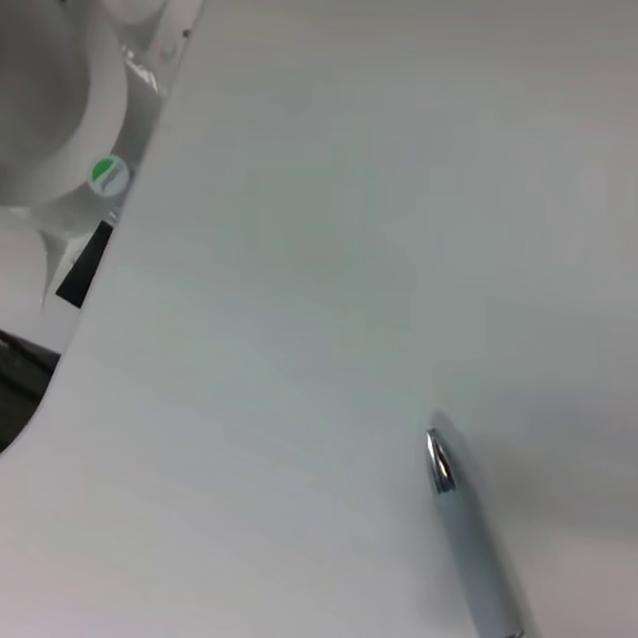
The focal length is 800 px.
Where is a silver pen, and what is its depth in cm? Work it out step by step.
Position in the image: (492, 604)
Edges: (449, 541), (488, 528)
Apparent span = sqrt((488 - 449)^2 + (541 - 528)^2) = 41 px
True span ≈ 1.1 cm
Distance from the camera = focal length * true span / apparent span = 800 * 1.1 / 41 = 21.5 cm
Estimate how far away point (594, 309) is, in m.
0.22
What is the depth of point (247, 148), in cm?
23.1
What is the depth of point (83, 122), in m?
0.69
